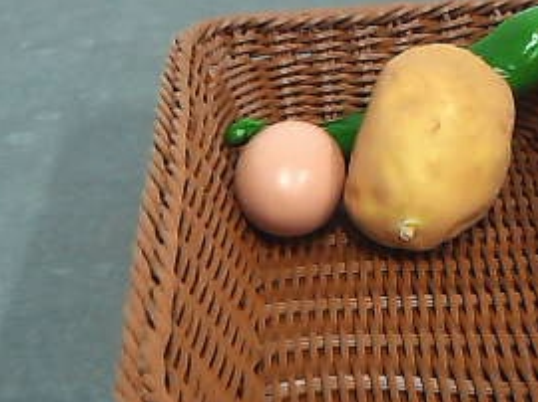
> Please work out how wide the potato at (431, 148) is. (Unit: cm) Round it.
5
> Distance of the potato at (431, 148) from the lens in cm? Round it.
31
